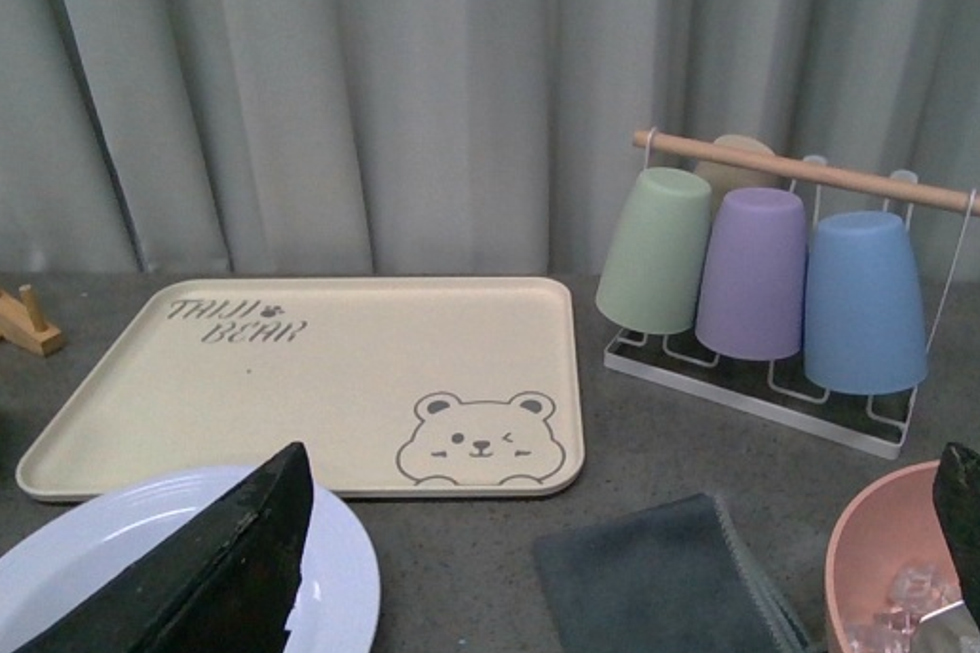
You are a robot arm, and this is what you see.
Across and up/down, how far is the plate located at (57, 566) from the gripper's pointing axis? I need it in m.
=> 0.277 m to the left / 0.267 m down
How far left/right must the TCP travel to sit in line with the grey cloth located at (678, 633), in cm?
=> 6.2 cm to the right
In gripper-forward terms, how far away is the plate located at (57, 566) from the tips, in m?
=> 0.204 m
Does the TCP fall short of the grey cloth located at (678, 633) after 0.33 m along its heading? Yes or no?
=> No
